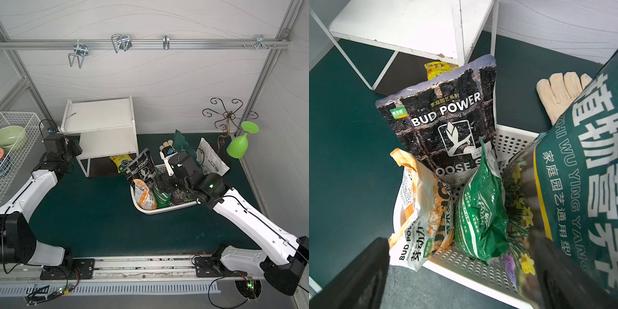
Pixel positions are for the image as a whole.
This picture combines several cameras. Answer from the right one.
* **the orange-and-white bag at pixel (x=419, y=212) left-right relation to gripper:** left
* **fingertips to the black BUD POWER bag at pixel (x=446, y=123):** 20 centimetres
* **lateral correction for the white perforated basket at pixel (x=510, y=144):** right
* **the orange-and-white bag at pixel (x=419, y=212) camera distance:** 20 centimetres
